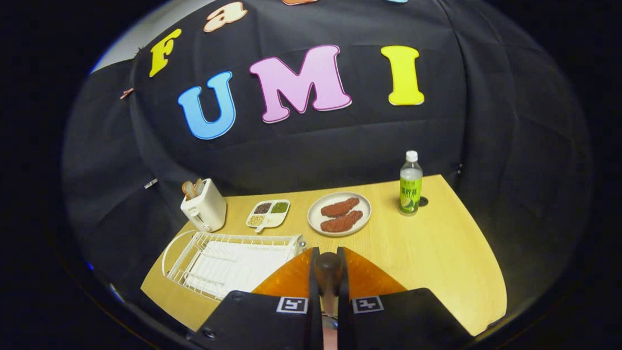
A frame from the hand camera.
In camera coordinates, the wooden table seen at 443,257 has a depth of 12 inches.
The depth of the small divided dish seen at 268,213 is 25 inches.
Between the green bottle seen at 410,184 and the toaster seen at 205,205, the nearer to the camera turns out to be the green bottle.
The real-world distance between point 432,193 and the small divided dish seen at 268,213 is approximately 23 inches.
